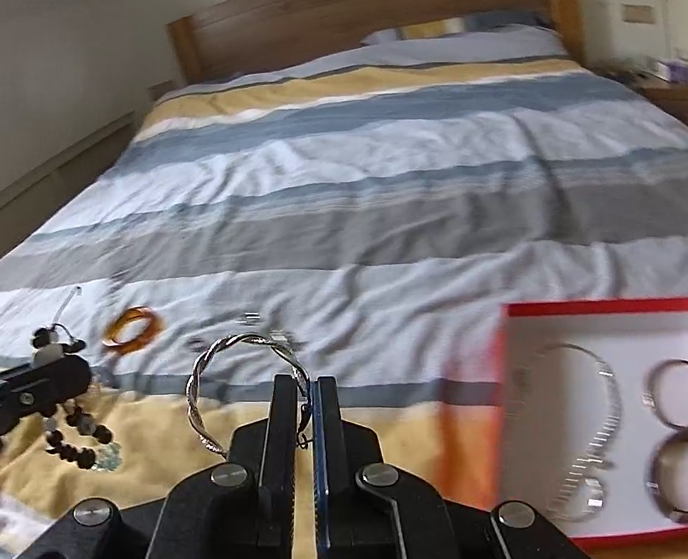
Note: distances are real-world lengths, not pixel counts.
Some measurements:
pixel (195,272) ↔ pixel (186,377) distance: 8 inches
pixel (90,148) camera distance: 73 inches
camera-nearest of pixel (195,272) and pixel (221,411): pixel (221,411)
